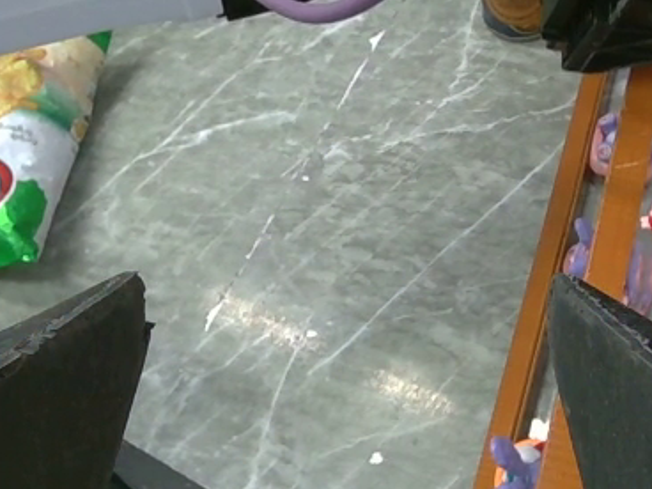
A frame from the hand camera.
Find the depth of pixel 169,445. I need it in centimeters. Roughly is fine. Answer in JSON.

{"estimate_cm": 54}

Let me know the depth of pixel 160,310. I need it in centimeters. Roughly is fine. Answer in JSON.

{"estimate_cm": 59}

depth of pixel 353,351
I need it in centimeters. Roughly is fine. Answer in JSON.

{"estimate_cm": 53}

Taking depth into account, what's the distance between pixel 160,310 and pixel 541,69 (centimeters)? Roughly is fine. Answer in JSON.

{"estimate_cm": 39}

